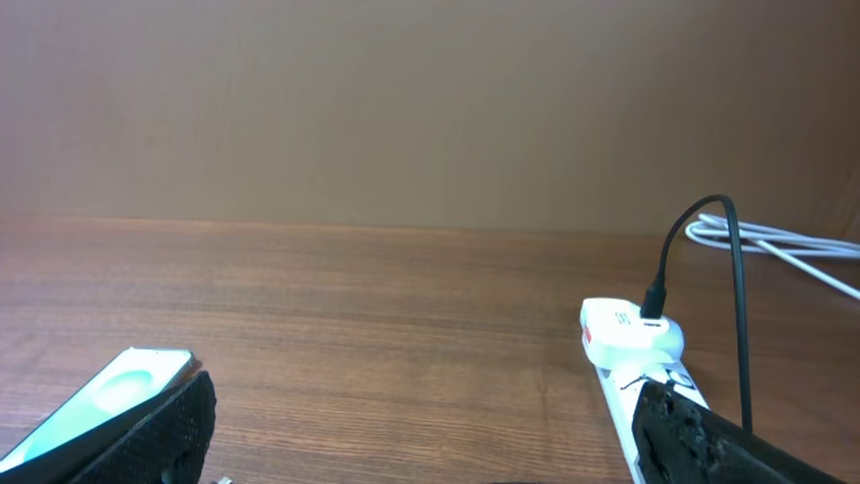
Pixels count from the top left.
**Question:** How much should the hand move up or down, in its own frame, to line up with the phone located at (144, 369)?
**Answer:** Down by 17.6 cm.

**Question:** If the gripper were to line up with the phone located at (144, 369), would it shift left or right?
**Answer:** Left.

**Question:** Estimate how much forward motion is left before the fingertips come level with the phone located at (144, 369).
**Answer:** About 21.0 cm.

